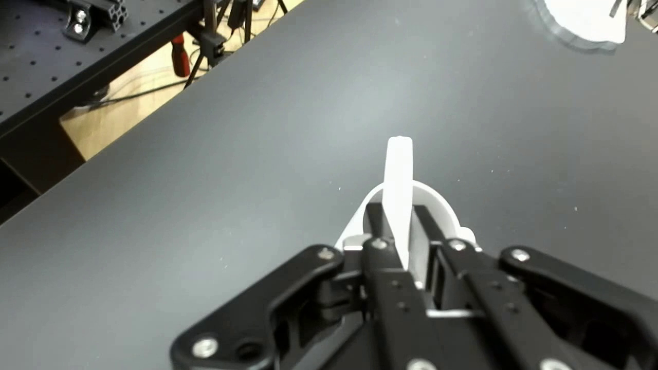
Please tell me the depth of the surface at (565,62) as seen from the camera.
Around 644 mm.
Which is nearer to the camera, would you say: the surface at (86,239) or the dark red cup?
I can't see the dark red cup here.
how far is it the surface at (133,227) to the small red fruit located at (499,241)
I can't tell, because I don't see any small red fruit.
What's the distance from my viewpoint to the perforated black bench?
408 mm from the camera.
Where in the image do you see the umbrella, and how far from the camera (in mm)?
I can't tell, because I don't see any umbrella.
